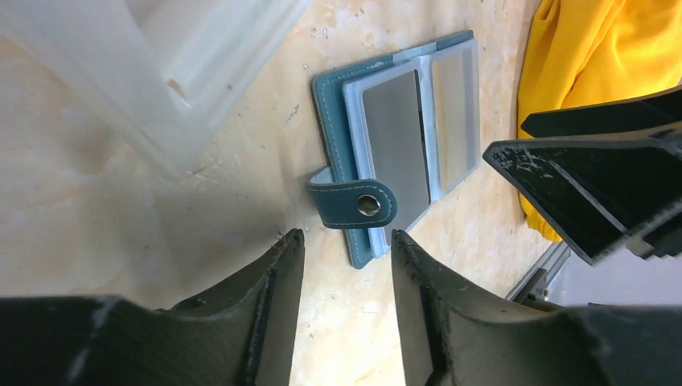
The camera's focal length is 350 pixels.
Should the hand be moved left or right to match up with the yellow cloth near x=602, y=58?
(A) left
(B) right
B
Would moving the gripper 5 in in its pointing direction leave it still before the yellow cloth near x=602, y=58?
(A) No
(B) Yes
B
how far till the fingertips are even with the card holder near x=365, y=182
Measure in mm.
8 mm
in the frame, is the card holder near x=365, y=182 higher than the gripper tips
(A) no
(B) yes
B
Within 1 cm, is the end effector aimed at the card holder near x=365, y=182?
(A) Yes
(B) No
B
